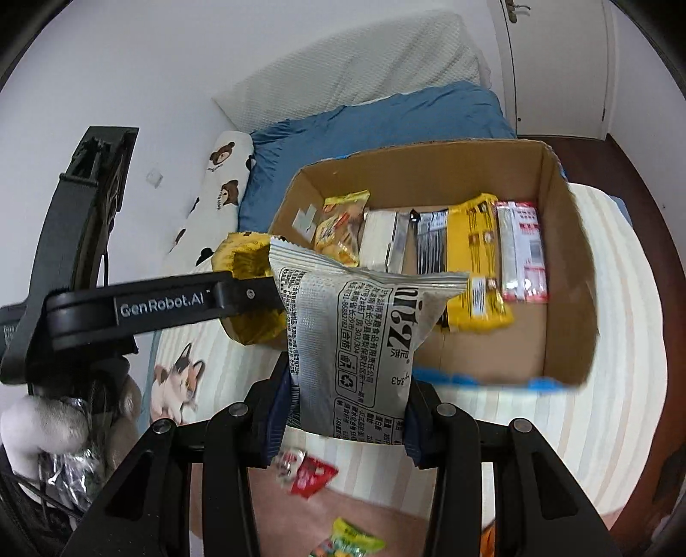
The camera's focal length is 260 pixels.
> checking depth order, the surface at (328, 409) or the surface at (191, 145) nearer the camera?
In this photo, of the surface at (328, 409) and the surface at (191, 145), the one closer to the camera is the surface at (328, 409).
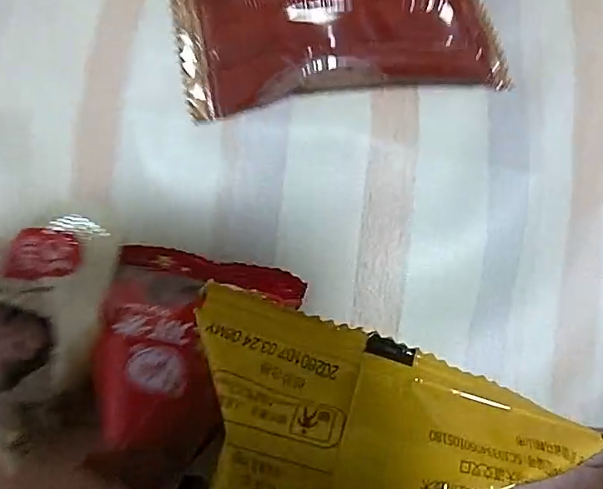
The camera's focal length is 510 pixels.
> checking depth order, the surface at (340, 446) or the surface at (258, 255) nearer the camera?
In this photo, of the surface at (340, 446) and the surface at (258, 255), the one closer to the camera is the surface at (340, 446).
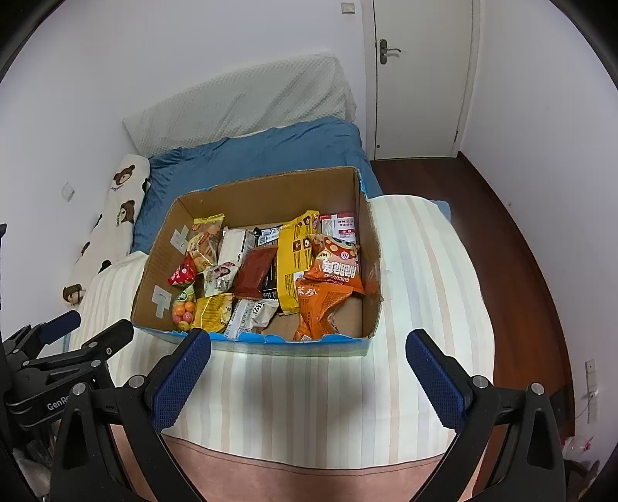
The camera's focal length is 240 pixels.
> checking depth order, the surface at (320, 112) or the surface at (155, 439) nearer the camera?
In this photo, of the surface at (320, 112) and the surface at (155, 439), the one closer to the camera is the surface at (155, 439).
